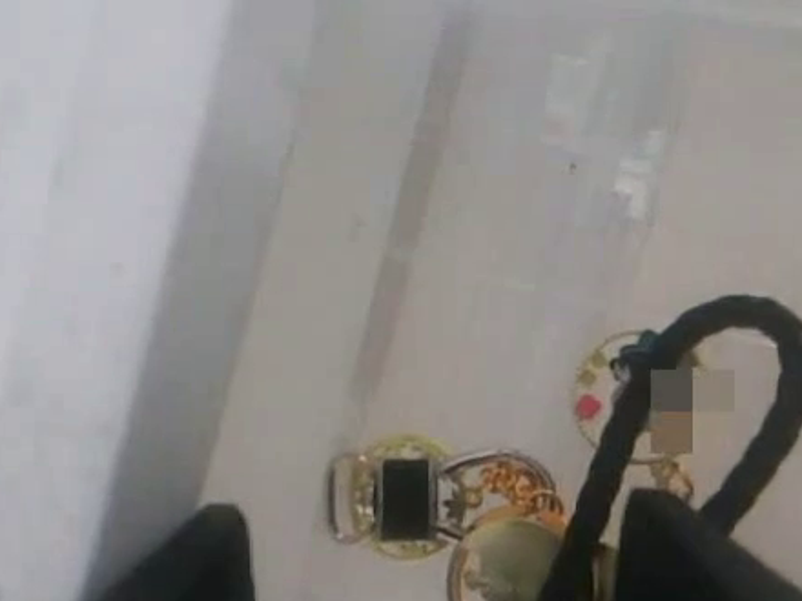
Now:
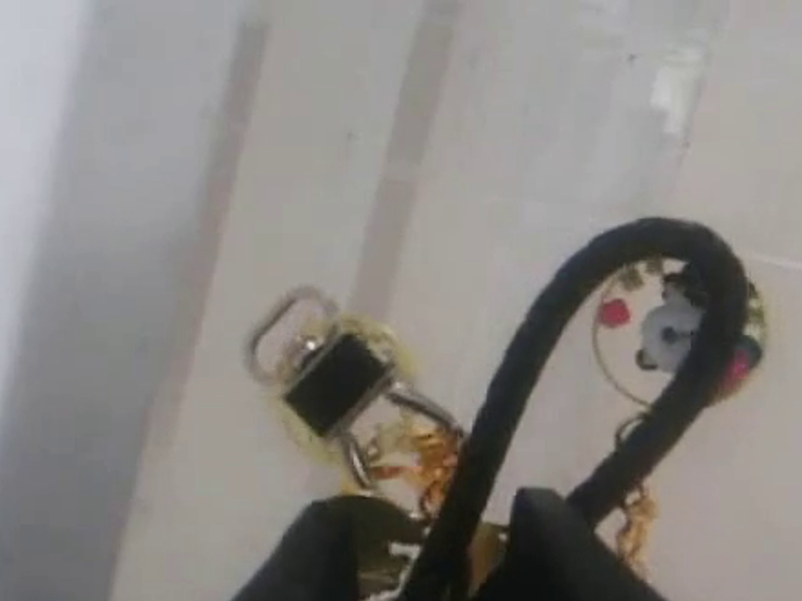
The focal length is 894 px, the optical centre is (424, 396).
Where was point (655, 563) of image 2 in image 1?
hidden
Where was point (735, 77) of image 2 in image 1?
[690, 173]
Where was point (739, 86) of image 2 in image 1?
[693, 180]
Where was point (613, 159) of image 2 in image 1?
[584, 242]
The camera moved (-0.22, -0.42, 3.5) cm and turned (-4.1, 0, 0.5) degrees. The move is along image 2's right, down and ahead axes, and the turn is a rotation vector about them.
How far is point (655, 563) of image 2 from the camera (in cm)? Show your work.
Same point in image 1: hidden, so can't triangulate
Depth ≈ 28.7 cm
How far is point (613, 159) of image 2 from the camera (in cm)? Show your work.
Same point in image 1: (584, 242)
Lens distortion: small
Without the rotation = (584, 242) rotated by (4.1, 0, -0.5) degrees = (585, 174)
Shift in x = 585 - 613 = -28 px
Pixels from centre = 585 - 424 = 161 px
Depth = (focal length × move right - pixels from centre × move ahead) / shift = (894 × (-0.22) - 161 × 3.5) / (-28) = (-196.68 - 563.5) / (-28) = -760.18 / (-28) = 27.1 cm
